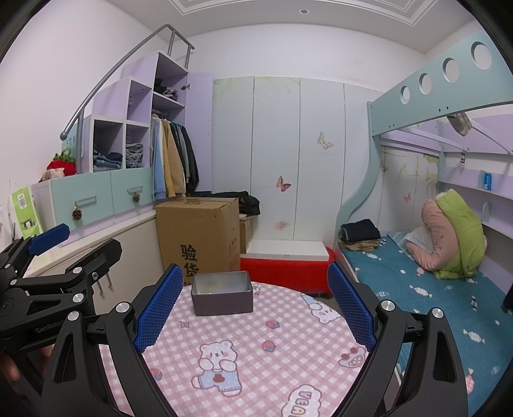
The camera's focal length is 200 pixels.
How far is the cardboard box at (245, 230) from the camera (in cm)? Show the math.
True size ≈ 27.7 cm
Opposite edges: (243, 253), (247, 217)
Apparent size = √((247 − 243)² + (253 − 217)²) = 36 px
Depth = focal length × true size / apparent size = 200 × 27.7 / 36 = 153.9 cm
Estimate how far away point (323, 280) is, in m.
1.410
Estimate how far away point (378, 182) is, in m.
1.497
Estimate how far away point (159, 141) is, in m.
1.157
